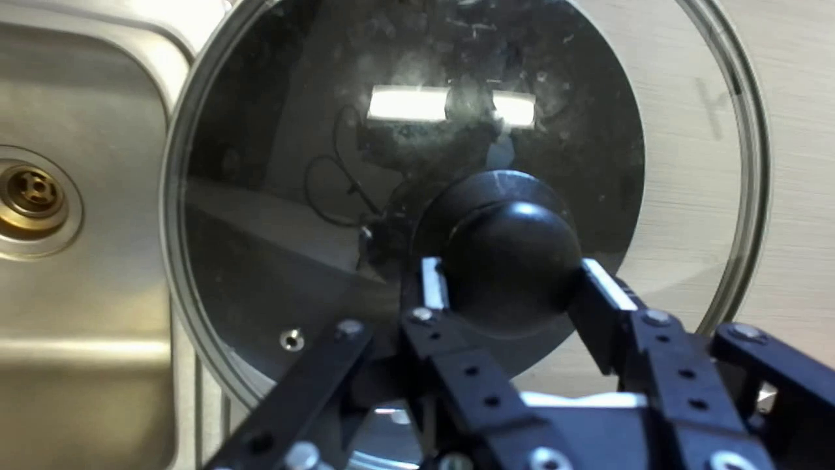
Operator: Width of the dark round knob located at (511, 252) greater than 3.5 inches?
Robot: no
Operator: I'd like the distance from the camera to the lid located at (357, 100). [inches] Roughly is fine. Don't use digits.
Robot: eight inches
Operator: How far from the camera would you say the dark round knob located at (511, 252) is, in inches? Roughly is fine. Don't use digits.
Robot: six inches
